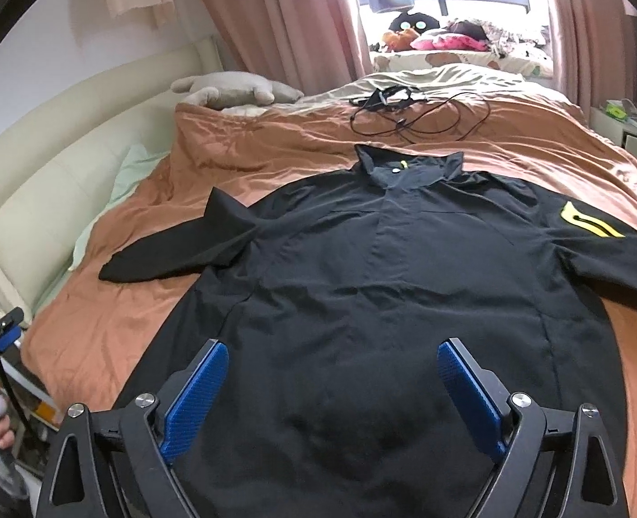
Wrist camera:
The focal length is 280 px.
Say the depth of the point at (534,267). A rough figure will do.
11 in
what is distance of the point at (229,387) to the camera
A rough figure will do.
10 in
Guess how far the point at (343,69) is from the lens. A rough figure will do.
50 in
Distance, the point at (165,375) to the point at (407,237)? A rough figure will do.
15 in
